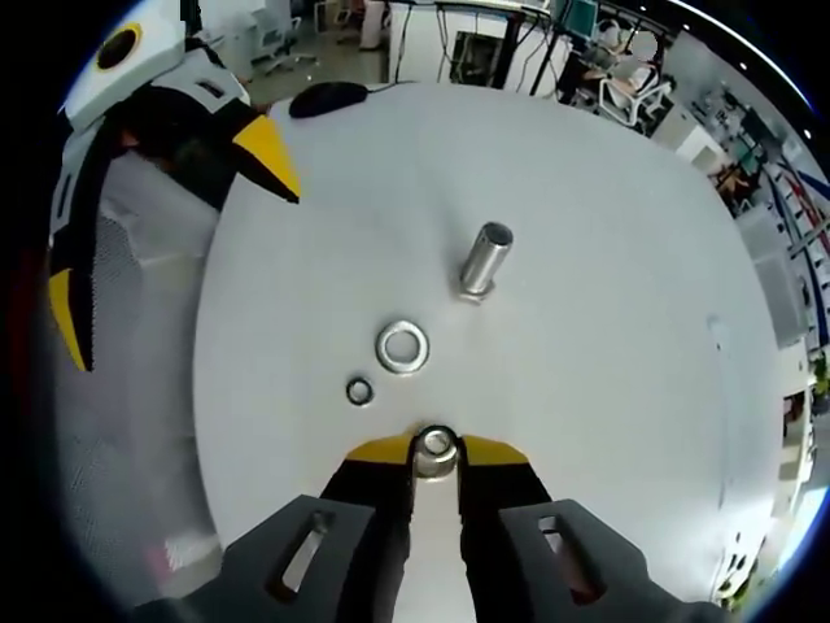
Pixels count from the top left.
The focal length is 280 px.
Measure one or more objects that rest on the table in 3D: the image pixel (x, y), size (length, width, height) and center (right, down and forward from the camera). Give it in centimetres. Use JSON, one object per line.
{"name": "silver metal bolt", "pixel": [494, 240], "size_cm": [2.0, 2.0, 6.5], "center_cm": [4.1, -2.6, 16.4]}

